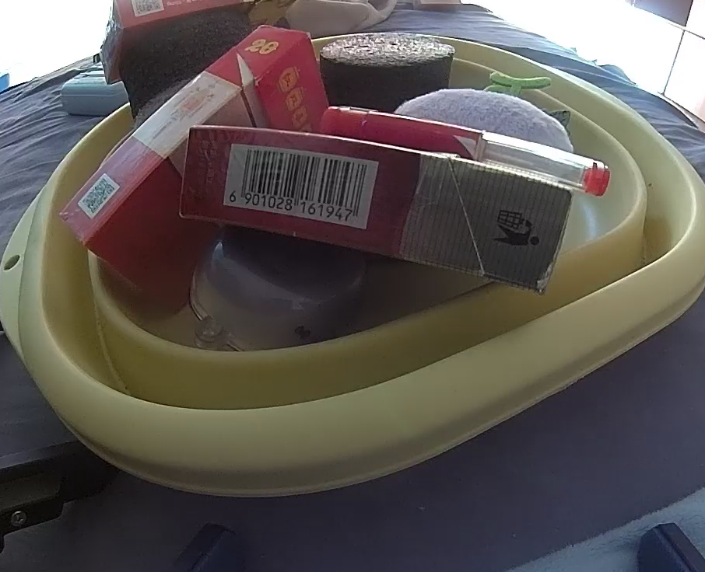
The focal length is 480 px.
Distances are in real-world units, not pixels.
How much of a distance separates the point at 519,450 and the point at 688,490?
56 mm

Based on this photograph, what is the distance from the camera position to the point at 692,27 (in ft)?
4.094

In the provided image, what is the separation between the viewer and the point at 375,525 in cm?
11.3

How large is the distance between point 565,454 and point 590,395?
25 mm

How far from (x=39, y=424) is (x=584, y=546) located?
0.574 ft

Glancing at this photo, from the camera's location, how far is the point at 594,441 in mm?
126

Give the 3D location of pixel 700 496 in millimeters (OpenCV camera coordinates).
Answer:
(103, 60, 106)

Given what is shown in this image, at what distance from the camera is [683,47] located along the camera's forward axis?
1316mm

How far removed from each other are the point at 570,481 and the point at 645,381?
0.167ft

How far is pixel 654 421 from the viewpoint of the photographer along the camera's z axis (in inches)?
5.04

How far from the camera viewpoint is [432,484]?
120 millimetres

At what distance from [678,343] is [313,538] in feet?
0.481

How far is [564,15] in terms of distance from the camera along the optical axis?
4.967 feet

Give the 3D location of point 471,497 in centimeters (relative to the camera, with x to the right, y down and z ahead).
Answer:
(3.1, 5.6, 11.7)

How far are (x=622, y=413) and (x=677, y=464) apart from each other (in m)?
0.025

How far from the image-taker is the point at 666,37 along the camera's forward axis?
1.381 meters

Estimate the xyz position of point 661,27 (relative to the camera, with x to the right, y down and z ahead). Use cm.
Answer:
(110.0, -107.2, 139.3)

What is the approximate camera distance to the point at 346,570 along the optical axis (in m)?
0.104
